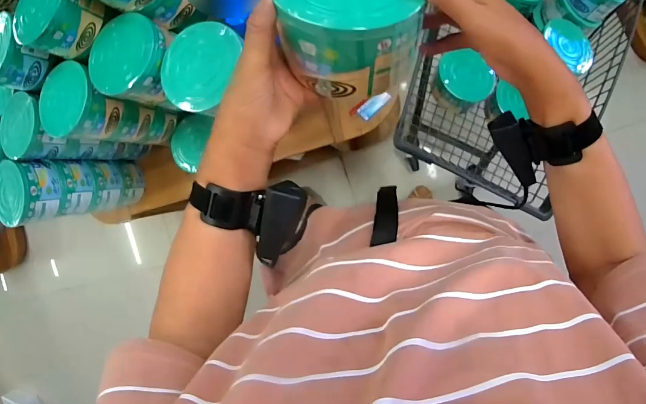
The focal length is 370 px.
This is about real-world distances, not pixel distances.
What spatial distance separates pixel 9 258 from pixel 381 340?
2.291m

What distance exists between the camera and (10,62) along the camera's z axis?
415 mm

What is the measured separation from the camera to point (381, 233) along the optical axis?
35.7cm

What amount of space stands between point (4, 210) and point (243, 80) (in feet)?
2.096

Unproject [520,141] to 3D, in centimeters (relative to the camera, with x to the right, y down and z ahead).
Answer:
(18.4, -5.4, 30.5)

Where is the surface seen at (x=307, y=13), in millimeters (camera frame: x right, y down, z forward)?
(-10, -141, 253)

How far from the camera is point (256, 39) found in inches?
10.74

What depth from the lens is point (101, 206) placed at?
2.576 ft

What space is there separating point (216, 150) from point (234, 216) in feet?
0.198

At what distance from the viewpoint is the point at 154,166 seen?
3.067 ft

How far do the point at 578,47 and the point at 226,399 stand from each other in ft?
2.979

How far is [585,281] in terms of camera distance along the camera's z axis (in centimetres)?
30.2

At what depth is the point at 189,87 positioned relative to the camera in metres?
0.494

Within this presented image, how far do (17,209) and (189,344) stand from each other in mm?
528

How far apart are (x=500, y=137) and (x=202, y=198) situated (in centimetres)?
27.7

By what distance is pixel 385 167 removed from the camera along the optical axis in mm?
1303

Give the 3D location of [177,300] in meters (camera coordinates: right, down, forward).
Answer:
(-0.131, 0.090, 0.311)

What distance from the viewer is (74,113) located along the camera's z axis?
0.503 meters
